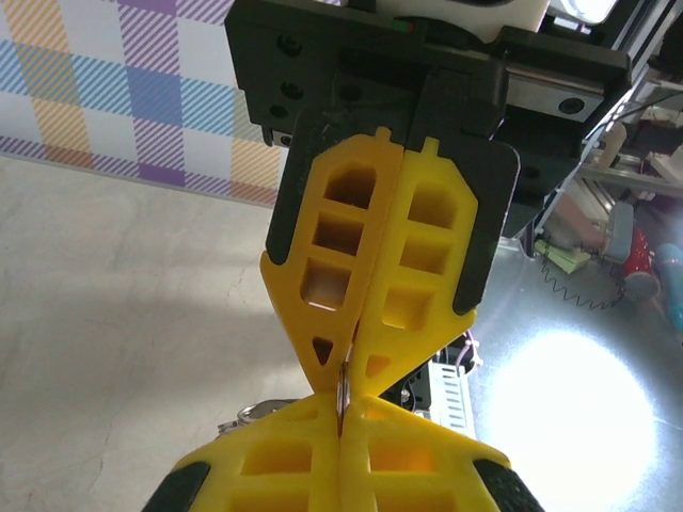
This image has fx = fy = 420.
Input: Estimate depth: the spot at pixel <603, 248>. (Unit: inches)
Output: 31
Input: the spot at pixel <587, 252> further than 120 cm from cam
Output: no
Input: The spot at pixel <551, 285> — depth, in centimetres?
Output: 70
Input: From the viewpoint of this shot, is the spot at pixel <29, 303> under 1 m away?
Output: yes
